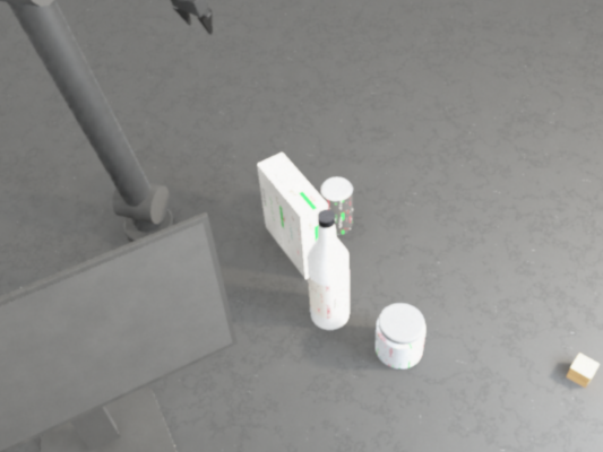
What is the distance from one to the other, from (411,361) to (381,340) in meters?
0.074

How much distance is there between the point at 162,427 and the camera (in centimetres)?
123.9

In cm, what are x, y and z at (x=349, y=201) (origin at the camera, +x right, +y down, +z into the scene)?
(10.0, -5.2, 144.8)

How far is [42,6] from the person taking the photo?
0.958 meters

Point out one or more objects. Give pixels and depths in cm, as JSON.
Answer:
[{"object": "box", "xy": [290, 208], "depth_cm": 132.8}, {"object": "jar", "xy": [399, 336], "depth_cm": 123.7}, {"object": "can", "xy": [338, 202], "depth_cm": 143.4}, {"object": "bottle", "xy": [328, 275], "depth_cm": 122.7}]

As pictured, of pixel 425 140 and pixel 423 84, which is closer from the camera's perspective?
pixel 425 140

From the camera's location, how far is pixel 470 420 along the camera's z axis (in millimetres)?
1233

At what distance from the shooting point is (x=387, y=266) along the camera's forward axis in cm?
145.9

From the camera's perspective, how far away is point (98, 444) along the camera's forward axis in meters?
1.214

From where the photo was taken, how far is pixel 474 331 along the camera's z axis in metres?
1.348

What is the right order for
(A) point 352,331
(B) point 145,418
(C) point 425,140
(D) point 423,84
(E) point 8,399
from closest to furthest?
(E) point 8,399 < (B) point 145,418 < (A) point 352,331 < (C) point 425,140 < (D) point 423,84

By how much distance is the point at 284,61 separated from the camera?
1.941 m

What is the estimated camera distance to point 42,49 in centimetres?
104.3

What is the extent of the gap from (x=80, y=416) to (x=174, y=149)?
79.9cm

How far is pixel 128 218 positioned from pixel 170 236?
25.79 inches

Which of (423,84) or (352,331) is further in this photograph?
(423,84)

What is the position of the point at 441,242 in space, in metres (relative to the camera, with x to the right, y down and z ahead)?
(0.303, 0.035, 1.492)

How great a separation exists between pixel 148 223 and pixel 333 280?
474mm
